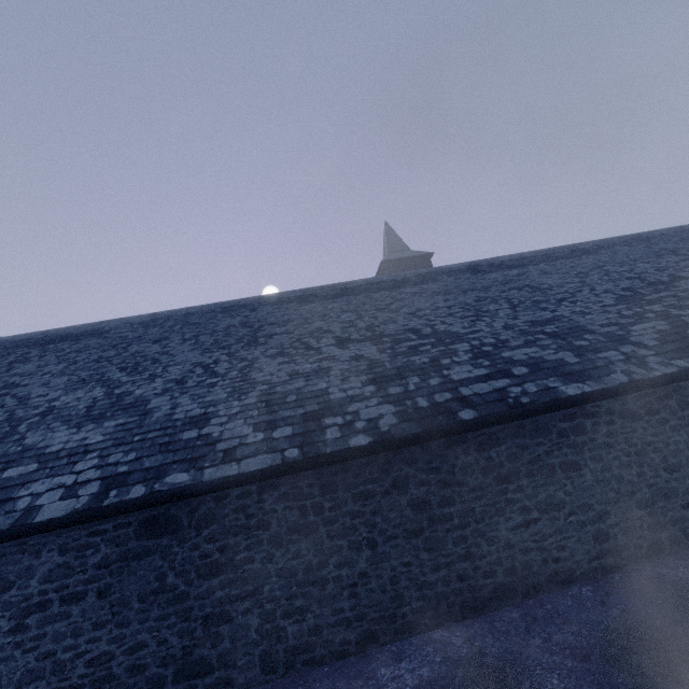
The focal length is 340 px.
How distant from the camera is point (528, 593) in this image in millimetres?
5543

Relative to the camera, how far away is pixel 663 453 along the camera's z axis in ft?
20.9

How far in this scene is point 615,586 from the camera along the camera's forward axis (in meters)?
5.37

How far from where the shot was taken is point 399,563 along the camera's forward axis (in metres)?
5.52

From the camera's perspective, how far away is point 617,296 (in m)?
10.2

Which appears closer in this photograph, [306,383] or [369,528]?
[369,528]

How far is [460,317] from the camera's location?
10.2m

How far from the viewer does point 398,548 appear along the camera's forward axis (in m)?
5.58

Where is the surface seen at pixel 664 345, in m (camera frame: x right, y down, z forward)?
(7.03, 0.01, 7.57)

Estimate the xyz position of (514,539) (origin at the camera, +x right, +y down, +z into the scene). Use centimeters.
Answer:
(283, 326, 575)

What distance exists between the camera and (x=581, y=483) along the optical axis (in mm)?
6102

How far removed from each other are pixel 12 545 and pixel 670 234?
77.9ft

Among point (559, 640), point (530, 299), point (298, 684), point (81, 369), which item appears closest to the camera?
point (559, 640)

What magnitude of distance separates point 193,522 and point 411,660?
12.2ft

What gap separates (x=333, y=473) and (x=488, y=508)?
271cm

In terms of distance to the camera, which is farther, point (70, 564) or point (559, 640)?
point (70, 564)

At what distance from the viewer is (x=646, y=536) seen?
5934 millimetres

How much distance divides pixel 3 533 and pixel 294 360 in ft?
18.8

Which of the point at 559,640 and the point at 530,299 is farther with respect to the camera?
the point at 530,299

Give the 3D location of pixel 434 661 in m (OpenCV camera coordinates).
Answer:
(1.20, 4.25, 4.62)

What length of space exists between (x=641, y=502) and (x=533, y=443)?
6.85 ft

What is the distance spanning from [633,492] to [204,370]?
9231 mm

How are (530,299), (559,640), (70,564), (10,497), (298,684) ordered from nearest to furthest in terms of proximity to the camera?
1. (559,640)
2. (298,684)
3. (70,564)
4. (10,497)
5. (530,299)
